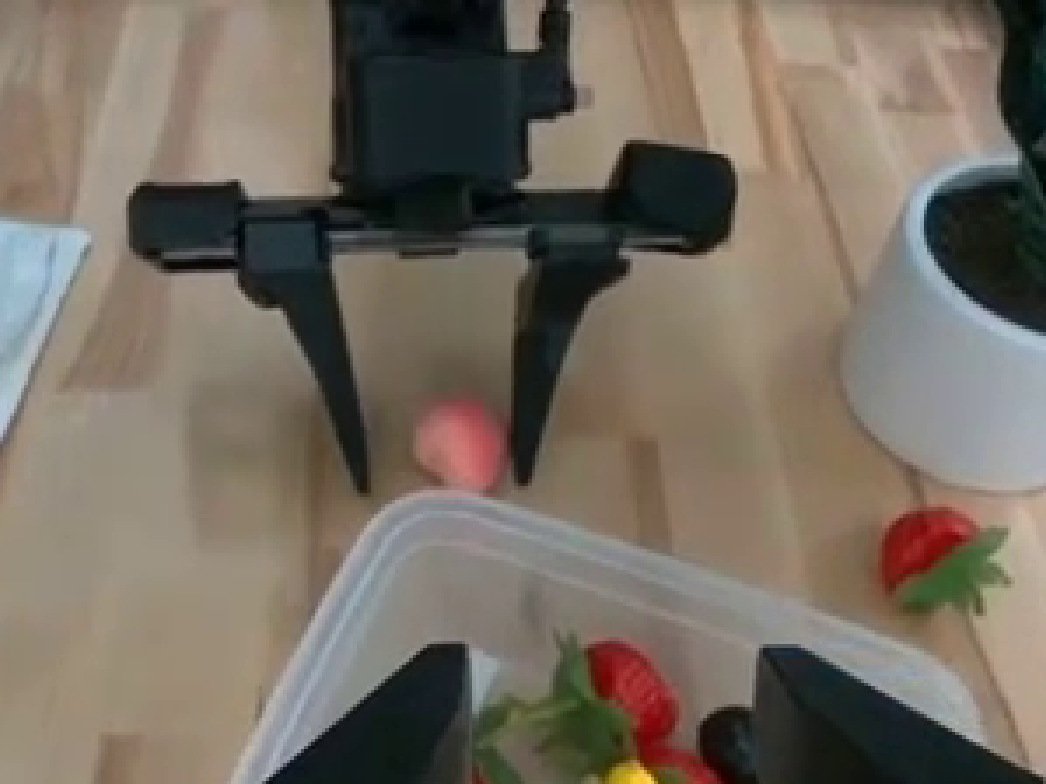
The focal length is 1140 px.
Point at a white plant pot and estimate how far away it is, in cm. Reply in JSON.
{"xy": [984, 397], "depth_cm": 37.8}
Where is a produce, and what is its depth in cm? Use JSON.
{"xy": [939, 551], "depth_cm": 36.4}
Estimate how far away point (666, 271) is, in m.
0.462
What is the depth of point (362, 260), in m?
0.448
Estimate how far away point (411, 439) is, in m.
0.400
